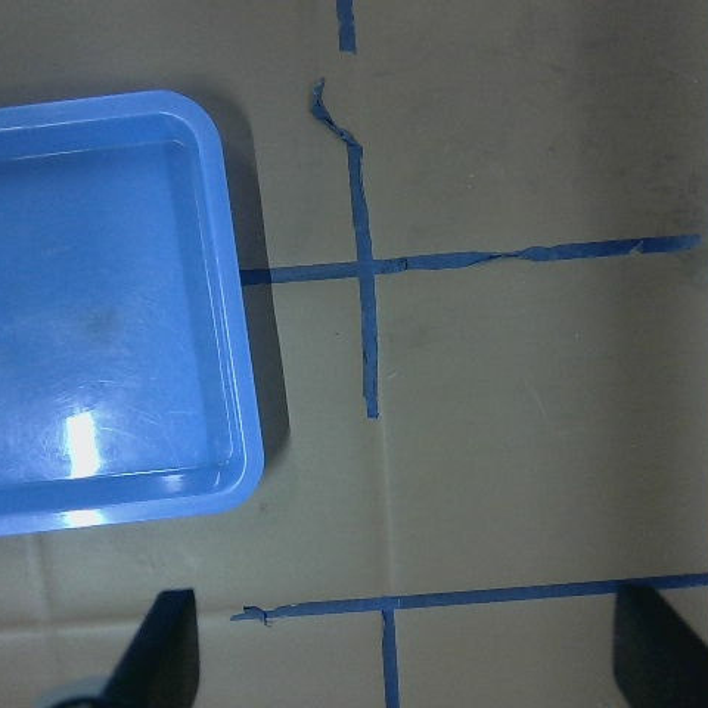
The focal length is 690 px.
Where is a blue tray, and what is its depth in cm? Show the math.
Position in the image: (64, 372)
Edge pixels: (27, 106), (72, 525)
Size in pixels = sqrt((72 - 27)^2 + (525 - 106)^2) = 421 px
Actual size: about 26.4 cm
Distance = focal length * actual size / size in pixels = 690 * 26.4 / 421 = 43.3 cm
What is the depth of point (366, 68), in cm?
43.1
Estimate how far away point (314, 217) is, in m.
0.447
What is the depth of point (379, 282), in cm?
45.4
